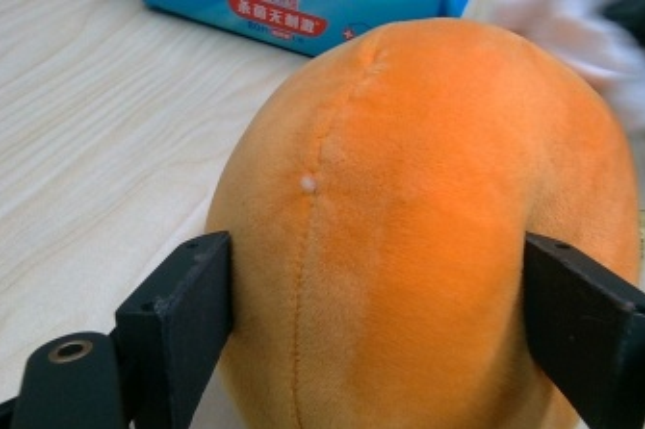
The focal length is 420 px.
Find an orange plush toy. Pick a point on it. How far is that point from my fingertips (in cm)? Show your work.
Where the fingertips would meet: pixel (368, 258), depth ≈ 11.4 cm
Orange plush toy: pixel (434, 145), depth ≈ 7.9 cm
Forward = object depth − fingertip depth = 7.9 − 11.4 = -3.5 cm
Right of the fingertips ≈ 0.9 cm
Down from the fingertips ≈ -2.4 cm
Distance = √(forward² + right² + down²) = √((-3.5)² + 0.9² + (-2.4)²) = 4.3 cm
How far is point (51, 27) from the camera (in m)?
0.24
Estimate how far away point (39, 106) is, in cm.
20.3
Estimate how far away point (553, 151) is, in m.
0.09
